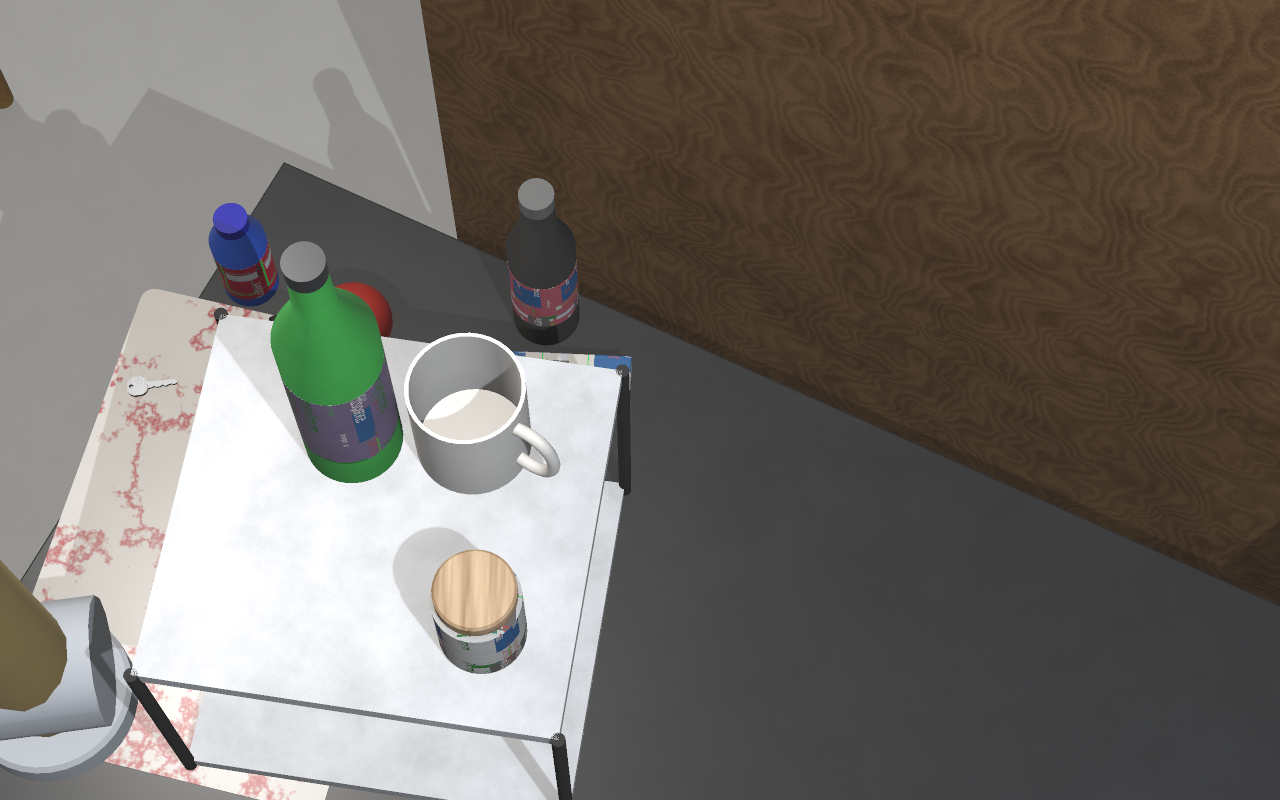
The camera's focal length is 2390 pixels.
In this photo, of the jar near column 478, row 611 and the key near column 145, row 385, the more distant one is the key.
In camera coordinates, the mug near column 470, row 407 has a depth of 1.85 meters.
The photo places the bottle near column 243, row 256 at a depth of 2.09 meters.
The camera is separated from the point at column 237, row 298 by 2.17 meters.
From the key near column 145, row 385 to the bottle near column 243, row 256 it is 0.15 meters.
